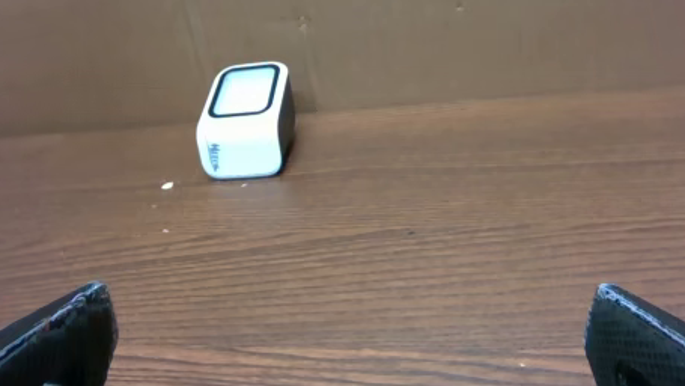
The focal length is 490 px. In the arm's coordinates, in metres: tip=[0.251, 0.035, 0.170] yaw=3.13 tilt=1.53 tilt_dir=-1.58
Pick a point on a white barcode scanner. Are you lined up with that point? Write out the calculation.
White barcode scanner: at (247, 122)
Where the gripper would land if lowered straight down: below the picture
Gap right in the picture: about -0.124 m
Gap up in the picture: about 0.382 m
Picture right, in the arm's axes = (cos(yaw), sin(yaw)) = (cos(3.13), sin(3.13)) = (-1.000, 0.012)
Picture up, in the arm's axes = (-sin(yaw), cos(yaw)) = (-0.012, -1.000)
Move = gap right * picture right + gap up * picture up = -0.124 * (-1.000, 0.012) + 0.382 * (-0.012, -1.000) = (0.119, -0.383) m
Target = tip + move = (0.251, 0.035) + (0.119, -0.383) = (0.370, -0.348) m
Distance to move = sqrt(0.119^2 + (-0.383)^2) = 0.401 m
Lined up (within 0.02 m)? 0.401 >= 0.02, so no
